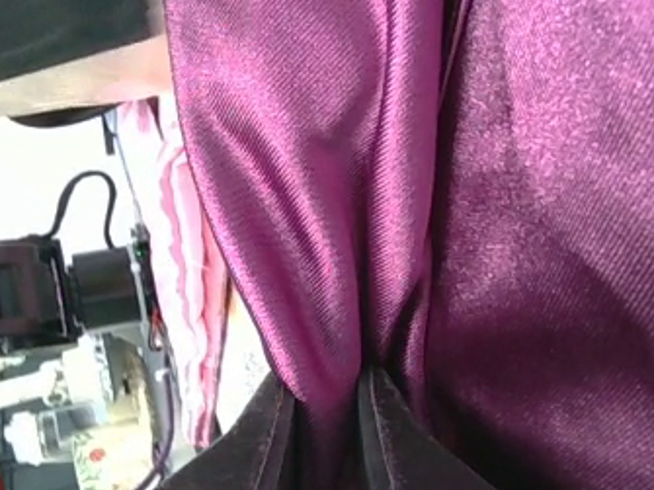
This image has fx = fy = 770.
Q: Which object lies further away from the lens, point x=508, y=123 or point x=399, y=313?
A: The farther one is point x=399, y=313.
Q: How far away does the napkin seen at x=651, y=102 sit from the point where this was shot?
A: Roughly 3.1 in.
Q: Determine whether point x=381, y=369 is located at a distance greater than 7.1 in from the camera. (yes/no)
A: no
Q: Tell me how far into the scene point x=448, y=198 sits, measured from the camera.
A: About 4.9 in.
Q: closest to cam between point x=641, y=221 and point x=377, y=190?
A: Point x=641, y=221 is closer to the camera.
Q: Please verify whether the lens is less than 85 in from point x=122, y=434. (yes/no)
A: yes
